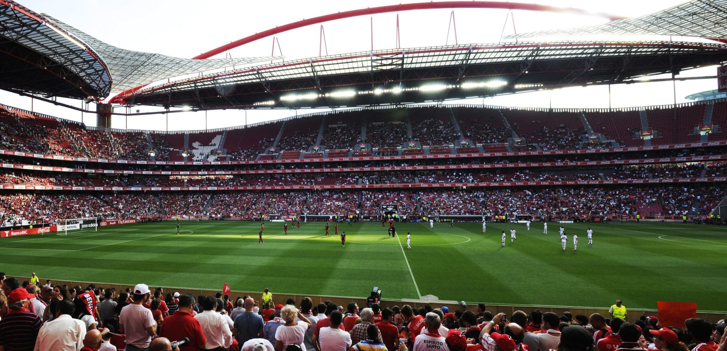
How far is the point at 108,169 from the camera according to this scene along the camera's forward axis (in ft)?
193

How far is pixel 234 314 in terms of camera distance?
8062 millimetres

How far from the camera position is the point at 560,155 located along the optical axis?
2162 inches

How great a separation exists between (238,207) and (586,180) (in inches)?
2126

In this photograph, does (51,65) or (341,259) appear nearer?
(341,259)

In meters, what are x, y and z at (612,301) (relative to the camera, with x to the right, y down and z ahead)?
(9.89, 5.00, 13.72)

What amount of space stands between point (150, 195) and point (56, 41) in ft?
109

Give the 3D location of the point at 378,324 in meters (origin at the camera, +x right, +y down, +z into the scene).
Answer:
(0.25, 2.42, 5.61)

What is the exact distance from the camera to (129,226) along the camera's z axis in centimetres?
4559

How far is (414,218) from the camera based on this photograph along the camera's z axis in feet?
167

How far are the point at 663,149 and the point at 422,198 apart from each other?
1386 inches

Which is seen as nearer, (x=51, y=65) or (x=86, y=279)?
(x=86, y=279)

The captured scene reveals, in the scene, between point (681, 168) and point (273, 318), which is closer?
point (273, 318)

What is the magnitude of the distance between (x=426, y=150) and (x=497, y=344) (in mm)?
55854

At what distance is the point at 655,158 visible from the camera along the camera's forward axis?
5050 cm

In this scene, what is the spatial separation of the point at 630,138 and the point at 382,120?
40570mm

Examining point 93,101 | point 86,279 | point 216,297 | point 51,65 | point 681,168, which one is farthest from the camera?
point 93,101

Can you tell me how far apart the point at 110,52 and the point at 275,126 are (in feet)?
115

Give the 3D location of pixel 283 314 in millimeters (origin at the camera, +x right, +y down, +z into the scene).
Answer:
(-1206, 2105, 5230)

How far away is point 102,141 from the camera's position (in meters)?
60.9

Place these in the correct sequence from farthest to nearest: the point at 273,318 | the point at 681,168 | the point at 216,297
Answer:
the point at 681,168 > the point at 216,297 > the point at 273,318

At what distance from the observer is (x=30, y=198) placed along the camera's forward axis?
152ft

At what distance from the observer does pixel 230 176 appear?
211 feet
